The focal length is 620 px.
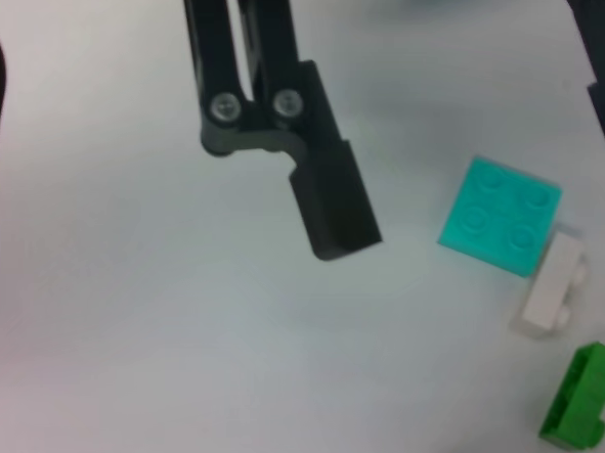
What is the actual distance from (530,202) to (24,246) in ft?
0.574

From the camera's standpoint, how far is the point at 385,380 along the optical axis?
0.200 meters

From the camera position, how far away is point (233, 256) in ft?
0.708

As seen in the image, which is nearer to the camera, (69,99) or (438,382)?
(438,382)

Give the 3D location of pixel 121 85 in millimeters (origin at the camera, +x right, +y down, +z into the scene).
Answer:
(-70, -55, 241)

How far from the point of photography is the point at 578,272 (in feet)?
0.672

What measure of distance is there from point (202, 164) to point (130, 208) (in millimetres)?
30

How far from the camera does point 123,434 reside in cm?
19.7

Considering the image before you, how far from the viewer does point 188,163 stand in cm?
22.9

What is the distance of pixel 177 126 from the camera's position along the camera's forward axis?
23.4 cm

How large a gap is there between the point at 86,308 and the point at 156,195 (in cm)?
4.6

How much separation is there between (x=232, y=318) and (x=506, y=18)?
155mm

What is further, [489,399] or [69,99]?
[69,99]

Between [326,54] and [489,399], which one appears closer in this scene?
[489,399]

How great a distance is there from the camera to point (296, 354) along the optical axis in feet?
0.668

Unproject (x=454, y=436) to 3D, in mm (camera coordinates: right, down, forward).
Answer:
(47, 65, 193)

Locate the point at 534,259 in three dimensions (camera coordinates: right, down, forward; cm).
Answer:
(7.5, 1.1, 20.3)

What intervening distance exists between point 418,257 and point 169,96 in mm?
112

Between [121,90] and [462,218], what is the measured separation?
13.6cm

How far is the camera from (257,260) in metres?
0.215

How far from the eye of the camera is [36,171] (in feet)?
0.753
